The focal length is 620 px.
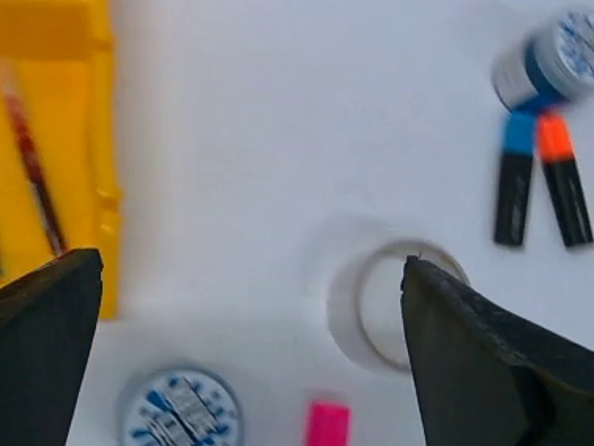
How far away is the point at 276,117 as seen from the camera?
43.7 centimetres

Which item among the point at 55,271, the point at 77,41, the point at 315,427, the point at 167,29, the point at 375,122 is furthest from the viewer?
the point at 375,122

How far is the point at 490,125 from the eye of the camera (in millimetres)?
493

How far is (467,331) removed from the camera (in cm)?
9.7

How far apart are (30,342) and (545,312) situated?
0.44 metres

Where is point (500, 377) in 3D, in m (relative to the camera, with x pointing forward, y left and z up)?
(0.084, -0.027, -0.020)

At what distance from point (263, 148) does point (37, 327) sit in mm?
328

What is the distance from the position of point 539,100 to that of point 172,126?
0.906ft

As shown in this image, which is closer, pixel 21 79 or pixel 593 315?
pixel 21 79

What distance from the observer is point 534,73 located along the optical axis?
45.9cm

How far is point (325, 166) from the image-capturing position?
17.35 inches

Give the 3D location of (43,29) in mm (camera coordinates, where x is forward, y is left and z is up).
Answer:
(345, 146, 112)

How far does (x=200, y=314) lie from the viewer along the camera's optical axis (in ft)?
1.29

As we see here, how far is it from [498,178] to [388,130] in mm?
96

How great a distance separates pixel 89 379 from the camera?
14.42 inches

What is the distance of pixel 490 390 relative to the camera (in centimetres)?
8.8

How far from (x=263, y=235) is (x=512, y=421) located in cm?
34.1

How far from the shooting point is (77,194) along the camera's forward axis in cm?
37.9

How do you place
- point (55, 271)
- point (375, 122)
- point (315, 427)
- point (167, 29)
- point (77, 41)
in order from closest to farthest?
point (55, 271) < point (77, 41) < point (315, 427) < point (167, 29) < point (375, 122)

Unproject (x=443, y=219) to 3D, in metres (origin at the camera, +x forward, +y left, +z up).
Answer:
(0.462, -0.108, 0.003)

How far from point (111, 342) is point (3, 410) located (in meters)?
0.29

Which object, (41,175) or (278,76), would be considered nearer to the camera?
(41,175)
